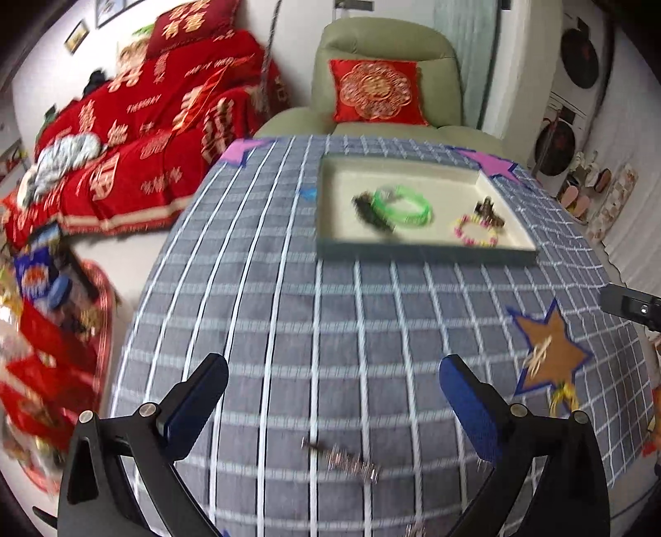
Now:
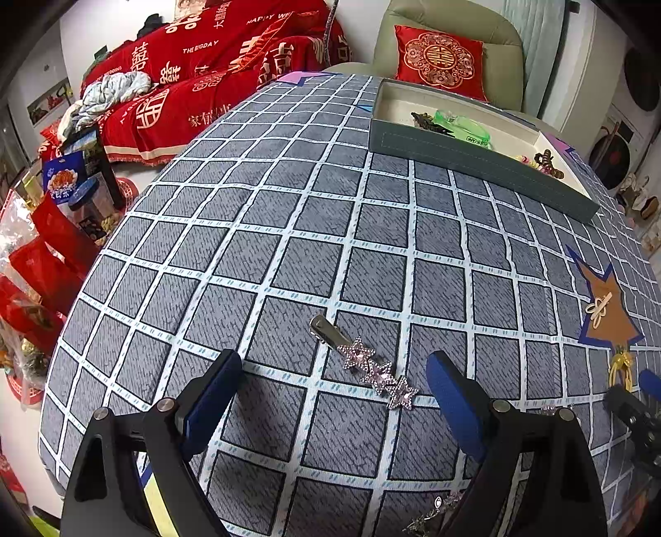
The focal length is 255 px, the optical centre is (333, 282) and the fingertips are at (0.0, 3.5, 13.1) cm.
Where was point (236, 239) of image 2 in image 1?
[231, 381]
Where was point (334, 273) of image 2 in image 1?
[309, 400]
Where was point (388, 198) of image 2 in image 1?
[340, 318]
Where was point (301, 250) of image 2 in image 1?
[282, 385]
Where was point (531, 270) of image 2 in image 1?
[466, 353]
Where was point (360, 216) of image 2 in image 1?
[320, 346]
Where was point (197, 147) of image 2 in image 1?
[164, 269]
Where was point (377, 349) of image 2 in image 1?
[348, 448]
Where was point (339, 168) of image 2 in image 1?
[295, 296]
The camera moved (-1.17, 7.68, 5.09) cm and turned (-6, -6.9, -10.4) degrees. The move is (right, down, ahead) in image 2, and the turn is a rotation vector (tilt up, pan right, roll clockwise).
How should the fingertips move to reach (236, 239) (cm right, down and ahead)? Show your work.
Same point in image 1: (231, 381)
Lens distortion: too large to triangulate
Estimated depth ~ 15.8 cm
Right of the camera ~ -6.4 cm
Down from the camera ~ -2.9 cm
From the fingertips = (right, down, depth) - fingertips = (-6.4, -2.9, 15.8) - (0.0, 3.5, 13.1) = (-6.4, -6.4, 2.7) cm
Between the fingers? no
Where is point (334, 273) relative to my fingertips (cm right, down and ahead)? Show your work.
Same point in image 1: (309, 400)
Lens distortion: too large to triangulate
Estimated depth ~ 14.6 cm
Right of the camera = (x - centre x) * depth / focal length = (334 - 333) * 14.6 / 255 = 0.1 cm
Down from the camera = (y - centre y) * depth / focal length = (273 - 282) * 14.6 / 255 = -0.5 cm
From the fingertips = (right, down, depth) - fingertips = (0.1, -0.5, 14.6) - (0.0, 3.5, 13.1) = (0.1, -4.0, 1.5) cm
Between the fingers? no
